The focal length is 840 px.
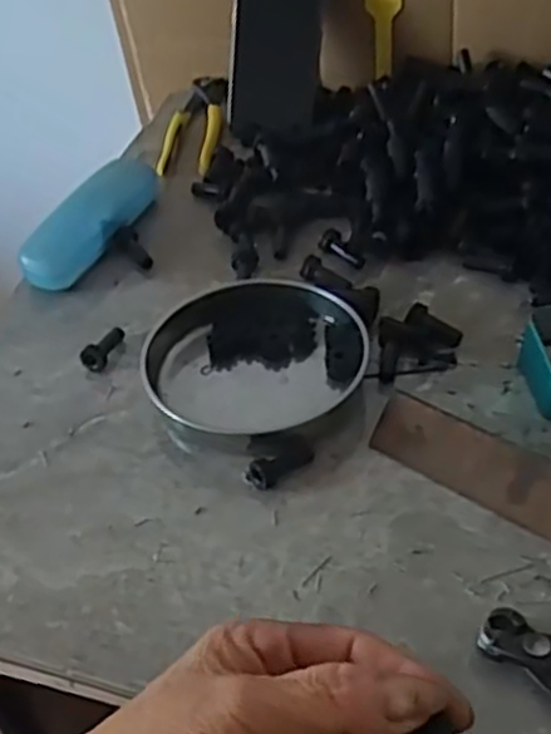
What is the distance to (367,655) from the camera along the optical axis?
10.73 inches

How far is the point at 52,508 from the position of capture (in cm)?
48.5

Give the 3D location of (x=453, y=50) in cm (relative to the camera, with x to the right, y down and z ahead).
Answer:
(15.7, -27.9, 78.9)

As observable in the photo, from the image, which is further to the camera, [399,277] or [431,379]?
[399,277]

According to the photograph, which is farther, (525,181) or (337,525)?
(525,181)

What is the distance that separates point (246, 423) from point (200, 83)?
0.479 metres

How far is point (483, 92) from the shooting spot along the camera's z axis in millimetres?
719

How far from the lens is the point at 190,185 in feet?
2.465

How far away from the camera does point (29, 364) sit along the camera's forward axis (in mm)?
585

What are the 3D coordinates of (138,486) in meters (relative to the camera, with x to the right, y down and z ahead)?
(-0.082, 0.071, 0.495)

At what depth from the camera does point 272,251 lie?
2.178ft

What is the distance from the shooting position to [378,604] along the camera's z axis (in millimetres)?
429

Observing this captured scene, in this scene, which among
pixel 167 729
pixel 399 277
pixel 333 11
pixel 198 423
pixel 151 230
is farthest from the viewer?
pixel 333 11

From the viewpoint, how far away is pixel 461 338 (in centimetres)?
57.6

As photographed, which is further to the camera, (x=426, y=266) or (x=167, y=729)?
(x=426, y=266)

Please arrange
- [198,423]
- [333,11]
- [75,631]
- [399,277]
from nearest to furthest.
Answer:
[75,631], [198,423], [399,277], [333,11]

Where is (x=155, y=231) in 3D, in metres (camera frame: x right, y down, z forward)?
(-0.099, -0.111, 0.700)

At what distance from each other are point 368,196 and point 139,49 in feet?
1.155

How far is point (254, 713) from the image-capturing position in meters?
0.238

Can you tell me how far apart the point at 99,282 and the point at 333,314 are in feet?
0.630

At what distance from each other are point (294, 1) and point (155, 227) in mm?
249

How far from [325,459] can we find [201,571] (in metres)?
0.105

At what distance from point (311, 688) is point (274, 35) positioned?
67.5 centimetres
